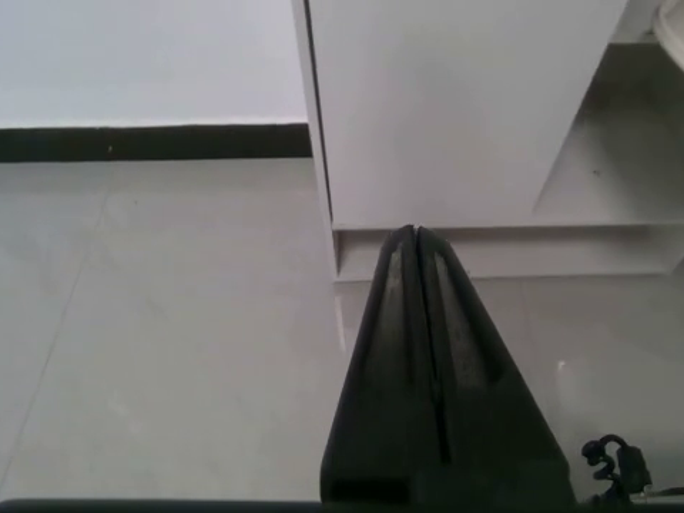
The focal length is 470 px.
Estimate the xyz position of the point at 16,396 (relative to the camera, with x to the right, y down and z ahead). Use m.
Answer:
(-0.359, 0.156, 0.539)

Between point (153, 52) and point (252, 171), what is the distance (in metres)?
0.194

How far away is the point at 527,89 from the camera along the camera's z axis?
1.151 feet

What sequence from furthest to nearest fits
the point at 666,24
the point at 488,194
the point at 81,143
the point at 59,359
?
the point at 81,143
the point at 59,359
the point at 488,194
the point at 666,24

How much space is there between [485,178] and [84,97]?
0.530 m

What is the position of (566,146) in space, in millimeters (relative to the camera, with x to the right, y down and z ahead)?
(264, -130, 533)

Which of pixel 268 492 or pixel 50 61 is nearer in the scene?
pixel 268 492

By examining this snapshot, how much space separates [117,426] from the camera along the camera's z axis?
516 millimetres

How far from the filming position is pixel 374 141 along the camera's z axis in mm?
395

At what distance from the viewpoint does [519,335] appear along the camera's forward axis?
0.551 meters

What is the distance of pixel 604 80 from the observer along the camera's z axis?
22.63 inches

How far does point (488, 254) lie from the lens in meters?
0.588

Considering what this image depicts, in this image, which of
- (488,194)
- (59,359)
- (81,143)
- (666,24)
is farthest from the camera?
(81,143)

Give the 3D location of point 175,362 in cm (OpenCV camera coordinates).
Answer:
(-19.1, 12.3, 55.2)

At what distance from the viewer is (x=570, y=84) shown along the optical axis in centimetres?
34.6

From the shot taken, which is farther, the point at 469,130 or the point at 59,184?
the point at 59,184

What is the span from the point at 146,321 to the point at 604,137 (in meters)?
0.594

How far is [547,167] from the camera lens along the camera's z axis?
419 millimetres

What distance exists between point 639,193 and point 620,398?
232 mm

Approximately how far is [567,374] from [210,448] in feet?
1.334

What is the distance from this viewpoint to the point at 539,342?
0.546 meters

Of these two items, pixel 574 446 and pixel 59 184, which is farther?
pixel 59 184

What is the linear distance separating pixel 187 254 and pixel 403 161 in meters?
0.344
